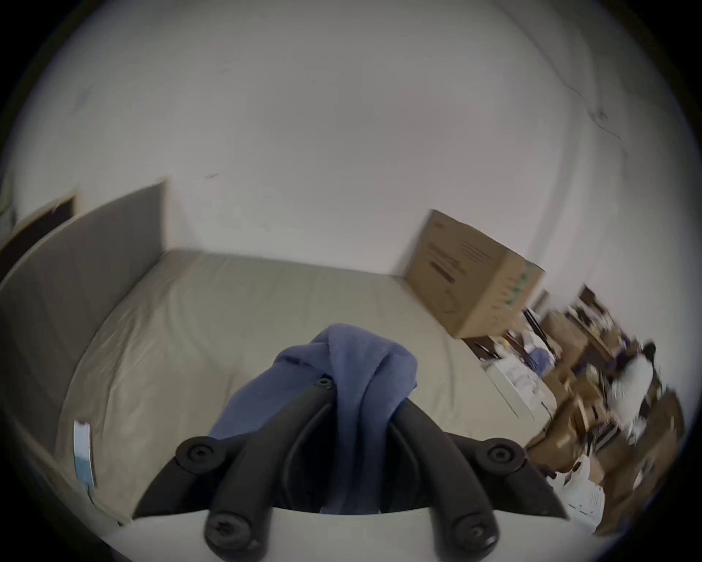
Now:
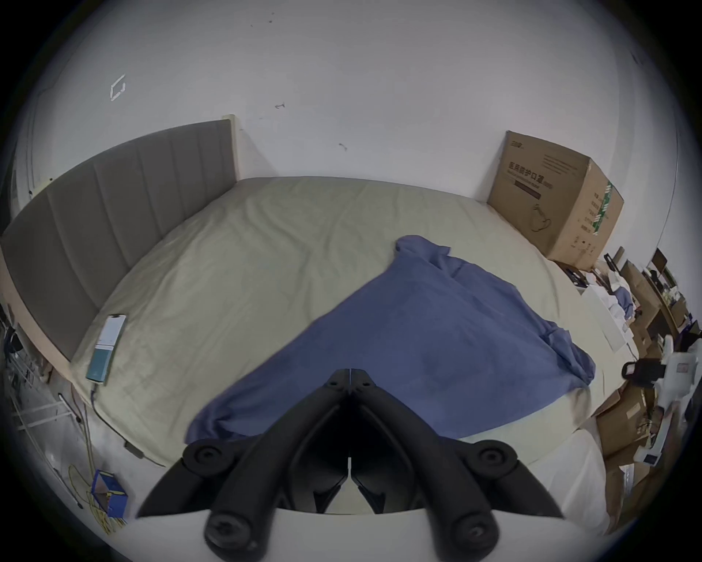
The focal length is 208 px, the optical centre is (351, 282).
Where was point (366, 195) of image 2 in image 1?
[281, 290]
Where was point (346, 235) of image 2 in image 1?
[257, 354]
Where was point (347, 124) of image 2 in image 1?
[272, 204]
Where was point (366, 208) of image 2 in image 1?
[278, 312]
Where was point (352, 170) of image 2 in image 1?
[274, 250]
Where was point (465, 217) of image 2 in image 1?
[375, 309]
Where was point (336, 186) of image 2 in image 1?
[255, 275]
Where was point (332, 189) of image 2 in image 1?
[251, 280]
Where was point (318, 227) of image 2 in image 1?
[233, 343]
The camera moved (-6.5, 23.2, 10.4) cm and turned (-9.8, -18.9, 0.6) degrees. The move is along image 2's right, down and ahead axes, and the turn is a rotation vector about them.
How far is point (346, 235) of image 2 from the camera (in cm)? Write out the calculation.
In image 1: (257, 354)
Lens distortion: too large to triangulate
Depth ≈ 53.1 cm
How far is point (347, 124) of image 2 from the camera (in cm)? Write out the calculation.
In image 1: (272, 204)
Lens distortion: too large to triangulate
Depth ≈ 82.9 cm
